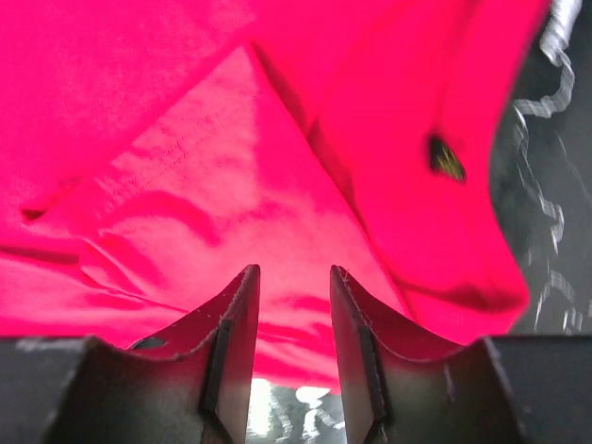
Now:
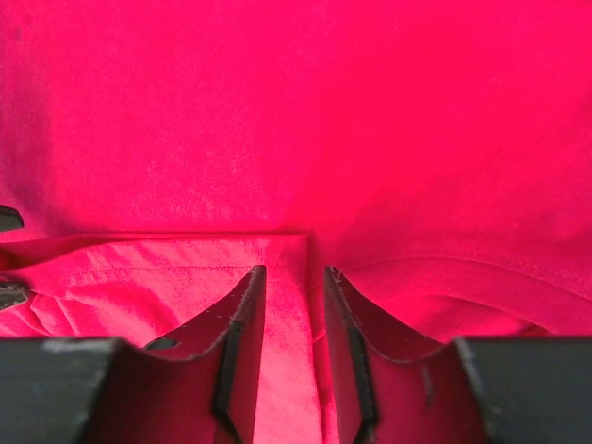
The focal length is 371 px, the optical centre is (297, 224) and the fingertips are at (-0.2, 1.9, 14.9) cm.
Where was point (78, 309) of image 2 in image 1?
[116, 244]
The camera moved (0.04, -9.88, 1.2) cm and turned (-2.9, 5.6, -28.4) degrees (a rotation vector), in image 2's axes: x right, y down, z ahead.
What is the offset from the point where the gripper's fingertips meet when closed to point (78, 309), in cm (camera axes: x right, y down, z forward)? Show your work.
Same point in image 1: (116, 244)
Lens distortion: small
Corrected for the turn = (116, 244) rotated by (2.9, -5.6, 28.4) degrees = (87, 124)
Disparity in y = 124 - 309 = -185 px
Pixels from centre = 124 - 224 = -100 px
Depth = (focal length * move down - pixels from centre * move ahead) / disparity = (371 * (-9.88) - (-100) * 1.2) / (-185) = (-3665.48 - (-120)) / (-185) = -3545.48 / (-185) = 19.2 cm
Right of the camera ~ -11.5 cm
Down from the camera ~ 4.5 cm
From the fingertips = (right, down, depth) - fingertips = (-11.5, 4.5, 19.2) - (-0.2, 1.9, 14.9) = (-11.3, 2.6, 4.3) cm
Between the fingers? no
